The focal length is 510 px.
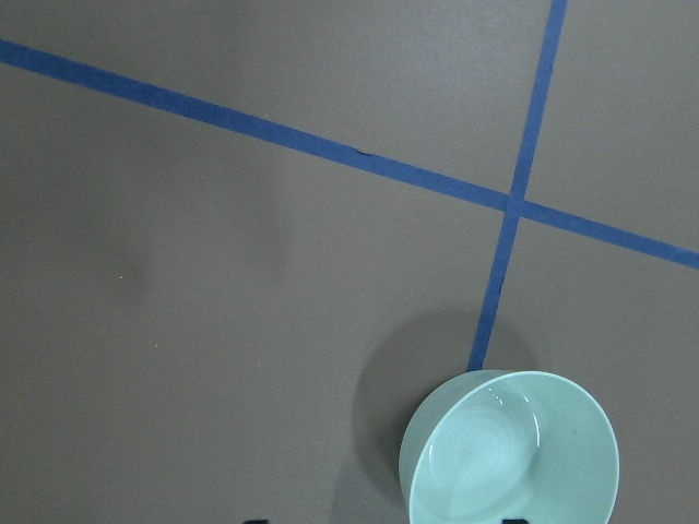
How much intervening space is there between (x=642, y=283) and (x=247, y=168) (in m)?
0.252

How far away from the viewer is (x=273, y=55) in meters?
0.253

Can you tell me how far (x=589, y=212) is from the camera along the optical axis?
1.002ft

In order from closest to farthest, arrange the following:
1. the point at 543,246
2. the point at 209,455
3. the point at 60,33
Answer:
the point at 60,33
the point at 209,455
the point at 543,246

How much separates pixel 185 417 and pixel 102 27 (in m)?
0.191

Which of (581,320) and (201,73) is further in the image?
(581,320)

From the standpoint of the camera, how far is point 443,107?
27.8 cm

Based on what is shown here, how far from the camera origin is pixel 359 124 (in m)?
0.267

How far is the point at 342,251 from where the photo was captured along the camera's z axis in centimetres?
26.9

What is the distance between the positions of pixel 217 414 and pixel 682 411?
0.298 meters

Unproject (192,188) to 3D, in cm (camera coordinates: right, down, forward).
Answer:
(-7.7, -3.7, 24.9)

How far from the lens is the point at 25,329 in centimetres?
23.5

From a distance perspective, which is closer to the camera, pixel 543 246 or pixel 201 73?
pixel 201 73

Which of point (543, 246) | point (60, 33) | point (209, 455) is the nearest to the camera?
point (60, 33)

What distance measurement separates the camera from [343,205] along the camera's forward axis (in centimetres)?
26.8

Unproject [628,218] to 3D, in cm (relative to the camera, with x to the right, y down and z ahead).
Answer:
(17.2, -2.8, 31.3)

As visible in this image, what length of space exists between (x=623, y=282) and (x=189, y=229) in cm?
25.9

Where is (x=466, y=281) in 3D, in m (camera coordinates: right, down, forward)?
(0.067, 0.010, 0.288)

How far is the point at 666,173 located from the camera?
317mm

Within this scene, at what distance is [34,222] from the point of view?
23.2cm

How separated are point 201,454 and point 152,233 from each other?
0.377 feet

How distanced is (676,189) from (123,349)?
33.7cm

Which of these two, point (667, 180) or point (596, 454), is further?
point (667, 180)
